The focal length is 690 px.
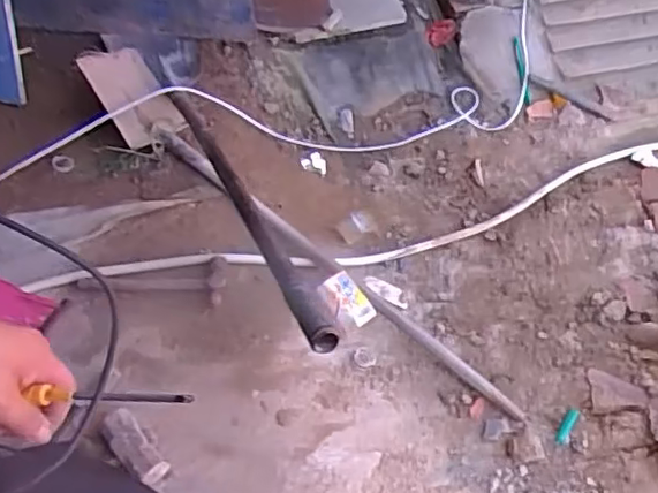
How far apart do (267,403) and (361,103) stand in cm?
92.7

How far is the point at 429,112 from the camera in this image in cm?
192.5

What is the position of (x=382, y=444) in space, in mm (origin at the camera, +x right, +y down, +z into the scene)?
(108, 400, 1401)

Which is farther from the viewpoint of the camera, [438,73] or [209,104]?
[438,73]

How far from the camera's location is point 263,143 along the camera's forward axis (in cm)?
182.5

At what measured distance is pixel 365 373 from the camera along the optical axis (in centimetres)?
148.8

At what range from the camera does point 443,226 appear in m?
1.747

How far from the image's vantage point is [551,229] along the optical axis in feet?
5.753

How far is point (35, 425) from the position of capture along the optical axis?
54.7 centimetres

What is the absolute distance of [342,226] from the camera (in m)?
1.727

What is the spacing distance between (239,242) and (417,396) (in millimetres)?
530

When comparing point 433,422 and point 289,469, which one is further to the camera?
point 433,422

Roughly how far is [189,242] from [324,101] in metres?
0.579

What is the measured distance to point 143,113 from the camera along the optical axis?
174.3cm

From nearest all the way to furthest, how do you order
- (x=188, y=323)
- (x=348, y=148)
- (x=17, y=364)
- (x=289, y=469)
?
1. (x=17, y=364)
2. (x=289, y=469)
3. (x=188, y=323)
4. (x=348, y=148)

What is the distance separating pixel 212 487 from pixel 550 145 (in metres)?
1.250

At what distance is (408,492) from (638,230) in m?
0.894

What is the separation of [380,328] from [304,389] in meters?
0.250

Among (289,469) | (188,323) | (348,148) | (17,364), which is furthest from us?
(348,148)

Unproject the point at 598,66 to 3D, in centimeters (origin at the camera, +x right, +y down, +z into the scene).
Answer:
(78.8, -52.8, 198.3)

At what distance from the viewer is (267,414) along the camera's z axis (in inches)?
53.71

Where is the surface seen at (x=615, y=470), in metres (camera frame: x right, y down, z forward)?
(0.599, 0.468, 1.414)

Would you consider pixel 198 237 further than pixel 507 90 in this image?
No
